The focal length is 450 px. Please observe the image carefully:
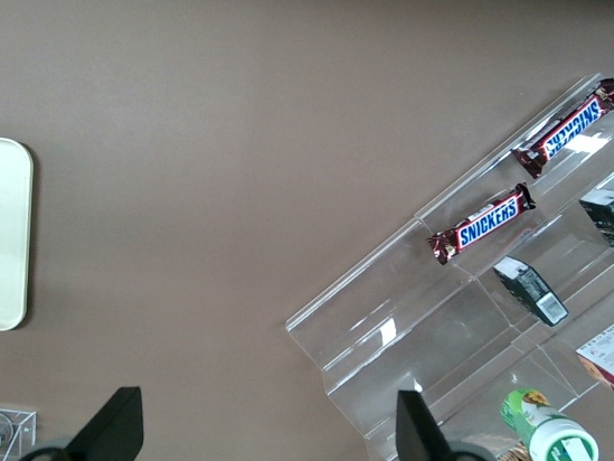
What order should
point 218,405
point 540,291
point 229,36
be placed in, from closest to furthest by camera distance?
1. point 540,291
2. point 229,36
3. point 218,405

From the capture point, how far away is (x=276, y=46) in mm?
571

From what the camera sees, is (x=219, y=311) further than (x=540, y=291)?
Yes

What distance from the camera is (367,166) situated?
0.590 meters

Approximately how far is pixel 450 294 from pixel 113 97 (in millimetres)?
514

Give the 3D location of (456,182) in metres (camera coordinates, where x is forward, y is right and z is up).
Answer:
(0.590, 0.199, 0.063)

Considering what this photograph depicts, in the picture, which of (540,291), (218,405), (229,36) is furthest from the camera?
(218,405)

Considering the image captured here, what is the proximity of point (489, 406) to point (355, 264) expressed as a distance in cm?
26.1

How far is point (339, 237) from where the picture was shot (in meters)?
0.600

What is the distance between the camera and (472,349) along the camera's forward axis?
612mm

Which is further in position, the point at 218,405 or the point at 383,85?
the point at 218,405

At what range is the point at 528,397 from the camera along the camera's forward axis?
0.439 m

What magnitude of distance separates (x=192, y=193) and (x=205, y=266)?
0.333ft

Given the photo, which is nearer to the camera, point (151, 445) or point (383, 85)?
point (383, 85)

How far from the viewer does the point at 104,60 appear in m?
0.577

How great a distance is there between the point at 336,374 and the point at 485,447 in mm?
212

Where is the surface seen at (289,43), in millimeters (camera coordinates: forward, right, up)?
(570, -23, 238)

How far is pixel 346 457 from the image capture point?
63.4 centimetres

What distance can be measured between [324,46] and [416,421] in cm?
53.5

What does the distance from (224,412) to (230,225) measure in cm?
26.7

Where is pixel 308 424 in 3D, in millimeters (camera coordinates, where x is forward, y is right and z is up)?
(627, 2, -276)

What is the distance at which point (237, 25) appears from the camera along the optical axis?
1.865ft

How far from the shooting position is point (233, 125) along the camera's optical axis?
58.4 centimetres
